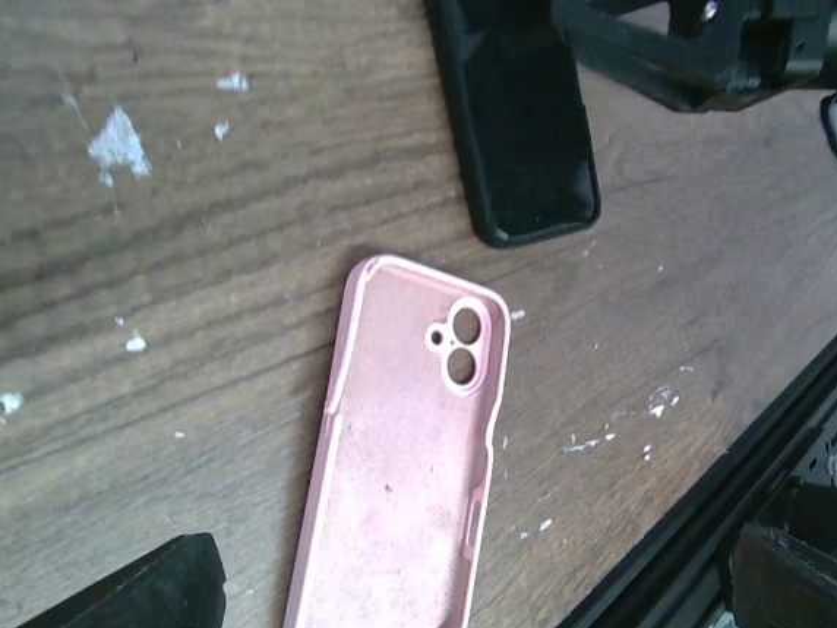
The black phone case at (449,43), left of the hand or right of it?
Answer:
left
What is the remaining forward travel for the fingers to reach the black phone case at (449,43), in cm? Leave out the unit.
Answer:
19.4
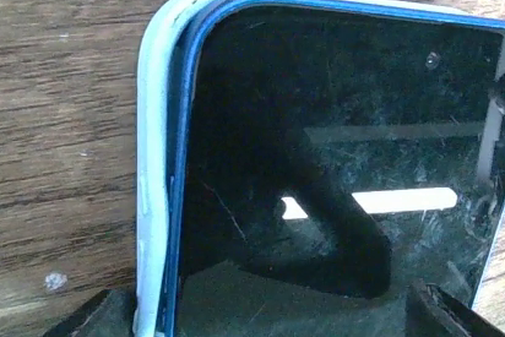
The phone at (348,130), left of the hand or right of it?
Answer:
right
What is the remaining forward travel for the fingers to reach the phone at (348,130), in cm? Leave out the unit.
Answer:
0.6
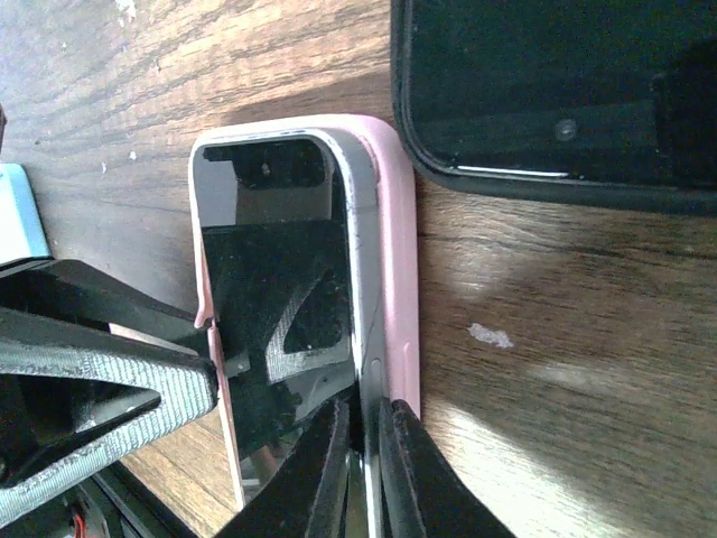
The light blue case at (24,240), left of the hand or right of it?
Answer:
left
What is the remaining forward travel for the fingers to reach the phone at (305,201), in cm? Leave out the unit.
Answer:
1.4
